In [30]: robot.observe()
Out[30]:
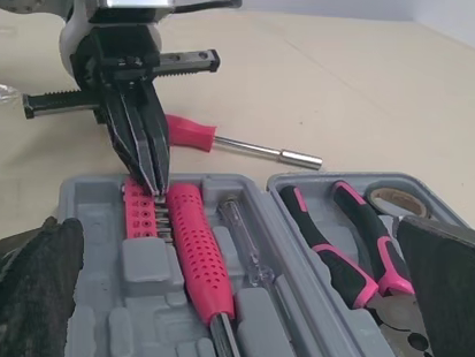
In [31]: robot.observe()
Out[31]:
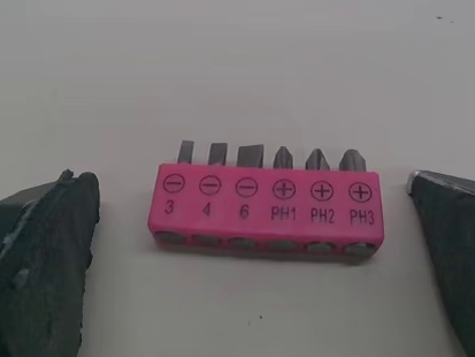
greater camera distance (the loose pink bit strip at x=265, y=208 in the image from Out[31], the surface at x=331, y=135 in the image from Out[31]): The surface at x=331, y=135 in the image from Out[31]
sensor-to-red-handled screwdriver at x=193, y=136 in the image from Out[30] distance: 35.5 cm
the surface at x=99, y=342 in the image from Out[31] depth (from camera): 8.6 cm
